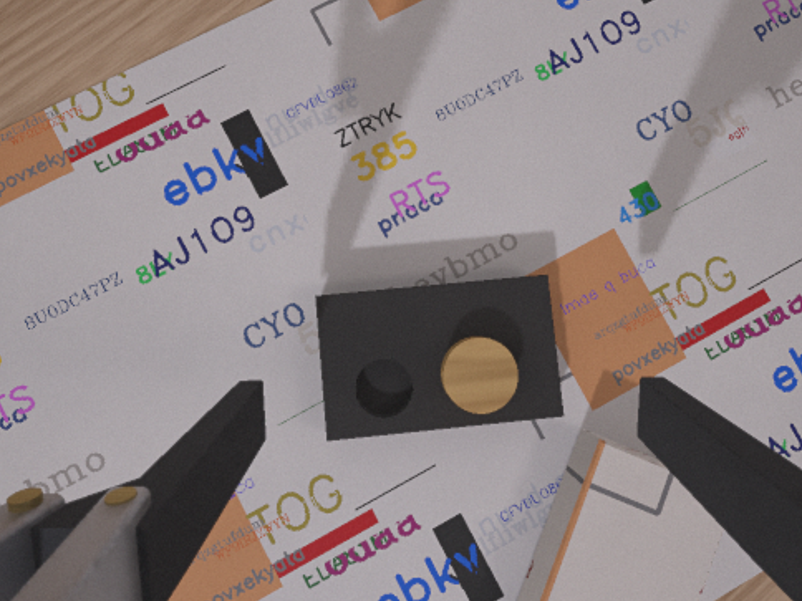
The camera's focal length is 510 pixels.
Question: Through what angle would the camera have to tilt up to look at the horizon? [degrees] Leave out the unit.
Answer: 88

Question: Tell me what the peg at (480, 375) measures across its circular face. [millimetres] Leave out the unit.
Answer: 24

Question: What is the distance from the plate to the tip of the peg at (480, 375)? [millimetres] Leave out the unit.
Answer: 8

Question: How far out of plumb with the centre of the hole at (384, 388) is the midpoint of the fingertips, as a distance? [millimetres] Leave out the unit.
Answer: 19

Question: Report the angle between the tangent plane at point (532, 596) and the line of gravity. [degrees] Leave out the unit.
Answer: 1

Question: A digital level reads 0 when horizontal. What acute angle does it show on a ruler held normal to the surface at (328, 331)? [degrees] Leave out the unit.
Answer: 89

